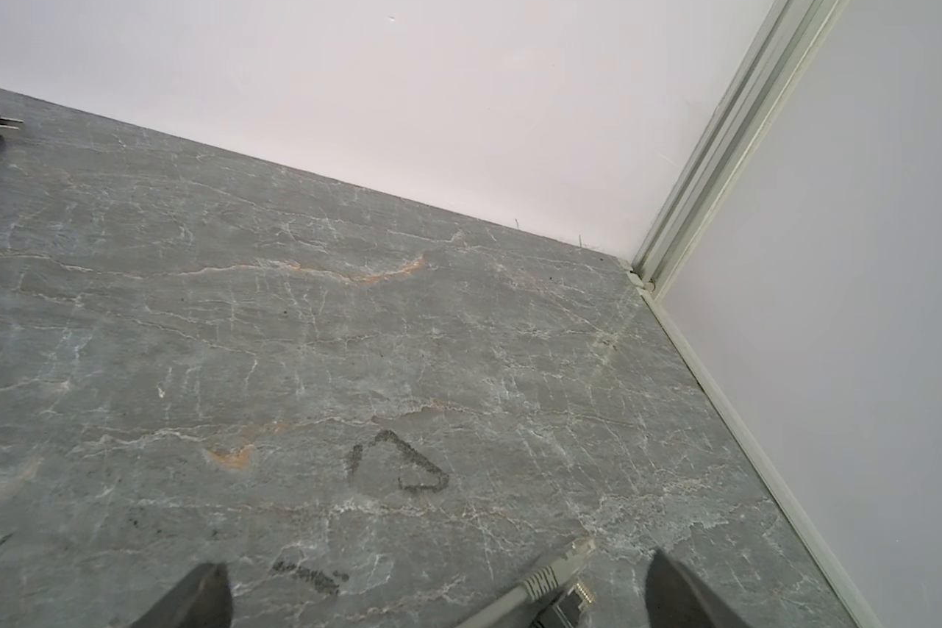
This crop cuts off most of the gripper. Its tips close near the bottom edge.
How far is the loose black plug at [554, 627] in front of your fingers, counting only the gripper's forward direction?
6 centimetres

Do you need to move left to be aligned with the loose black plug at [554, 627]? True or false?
False

